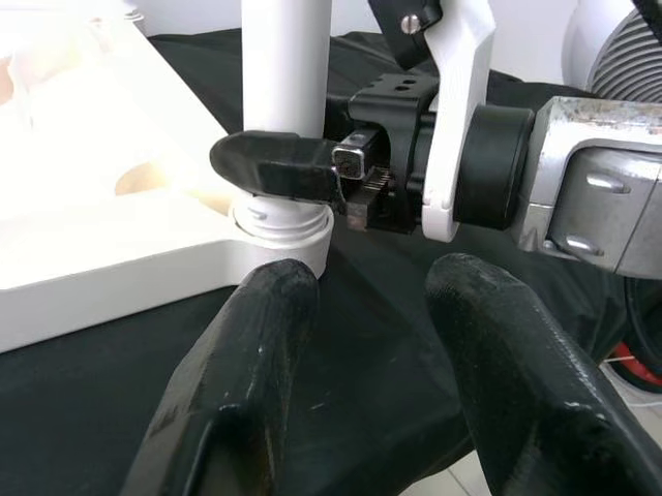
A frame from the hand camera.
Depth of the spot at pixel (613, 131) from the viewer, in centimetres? The camera is 11.6 centimetres from the spot at pixel (613, 131).
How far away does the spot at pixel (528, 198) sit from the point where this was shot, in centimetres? Maybe 13.2 centimetres.
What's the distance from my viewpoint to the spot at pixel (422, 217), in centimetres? Maybe 14.7 centimetres.
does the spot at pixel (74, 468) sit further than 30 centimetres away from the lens no
